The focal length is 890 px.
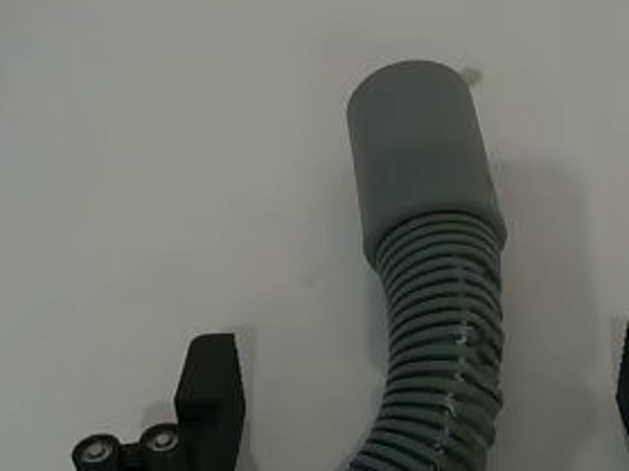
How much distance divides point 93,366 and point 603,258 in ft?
0.369

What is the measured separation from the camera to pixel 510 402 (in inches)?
6.92

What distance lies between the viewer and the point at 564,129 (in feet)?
0.672

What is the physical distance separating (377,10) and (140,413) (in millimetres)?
118

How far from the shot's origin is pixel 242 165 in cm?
21.5

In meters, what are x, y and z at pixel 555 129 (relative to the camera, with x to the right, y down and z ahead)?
(0.057, -0.025, 0.205)

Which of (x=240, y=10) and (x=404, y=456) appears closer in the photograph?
(x=404, y=456)

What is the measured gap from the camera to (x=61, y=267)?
0.209 m

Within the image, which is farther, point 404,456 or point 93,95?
point 93,95

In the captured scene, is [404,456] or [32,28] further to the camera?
[32,28]

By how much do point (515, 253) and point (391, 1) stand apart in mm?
80

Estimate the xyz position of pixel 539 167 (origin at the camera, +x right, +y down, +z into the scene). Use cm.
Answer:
(5.2, -1.6, 20.2)

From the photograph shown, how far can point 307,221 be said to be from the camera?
205 millimetres

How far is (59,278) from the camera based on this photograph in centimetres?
20.7

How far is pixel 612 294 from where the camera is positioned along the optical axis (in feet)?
0.602

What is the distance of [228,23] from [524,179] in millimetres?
90

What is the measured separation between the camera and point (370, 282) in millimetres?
195

